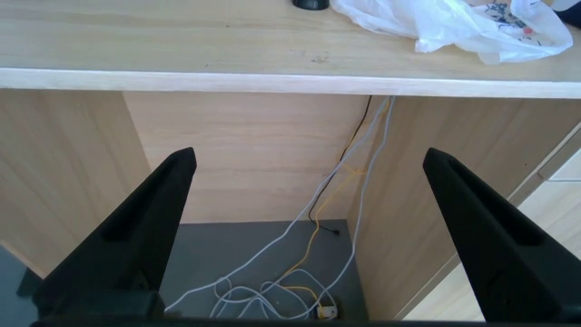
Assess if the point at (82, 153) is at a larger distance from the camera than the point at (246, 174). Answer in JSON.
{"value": false}
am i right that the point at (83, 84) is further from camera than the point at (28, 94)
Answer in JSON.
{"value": false}
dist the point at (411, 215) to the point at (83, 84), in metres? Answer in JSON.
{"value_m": 0.720}
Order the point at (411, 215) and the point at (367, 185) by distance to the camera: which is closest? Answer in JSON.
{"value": "point at (411, 215)"}
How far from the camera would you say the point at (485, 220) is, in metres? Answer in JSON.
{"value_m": 0.091}
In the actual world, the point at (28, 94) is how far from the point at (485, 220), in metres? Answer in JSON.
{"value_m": 0.628}
